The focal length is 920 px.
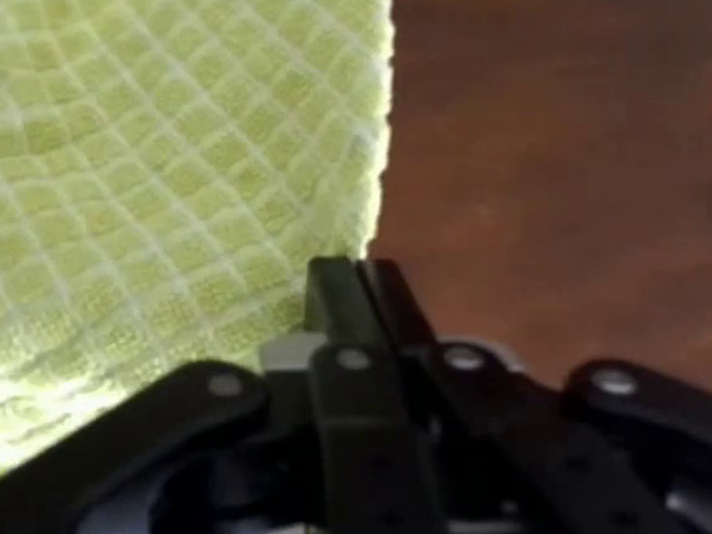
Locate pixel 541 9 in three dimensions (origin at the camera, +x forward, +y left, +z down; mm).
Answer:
(398, -76, -108)

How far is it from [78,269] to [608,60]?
31.3 centimetres

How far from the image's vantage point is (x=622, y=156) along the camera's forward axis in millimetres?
441

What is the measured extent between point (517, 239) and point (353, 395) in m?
0.297

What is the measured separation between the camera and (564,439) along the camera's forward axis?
108 mm

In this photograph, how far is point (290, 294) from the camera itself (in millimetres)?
177

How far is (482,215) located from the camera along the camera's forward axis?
15.56 inches

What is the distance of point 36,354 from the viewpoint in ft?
0.563

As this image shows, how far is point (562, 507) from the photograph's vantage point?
0.317 feet

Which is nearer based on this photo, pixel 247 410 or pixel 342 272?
pixel 247 410

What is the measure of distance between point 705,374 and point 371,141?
1.199ft

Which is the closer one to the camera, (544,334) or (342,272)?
(342,272)

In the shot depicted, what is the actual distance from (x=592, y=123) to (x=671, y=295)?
10.3 cm

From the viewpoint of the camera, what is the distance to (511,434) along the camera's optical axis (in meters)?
0.108

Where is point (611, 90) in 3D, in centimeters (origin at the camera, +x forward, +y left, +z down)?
(43.1, -11.1, -7.9)

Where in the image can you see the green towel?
[11,113]

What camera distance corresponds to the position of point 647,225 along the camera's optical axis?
45.9cm
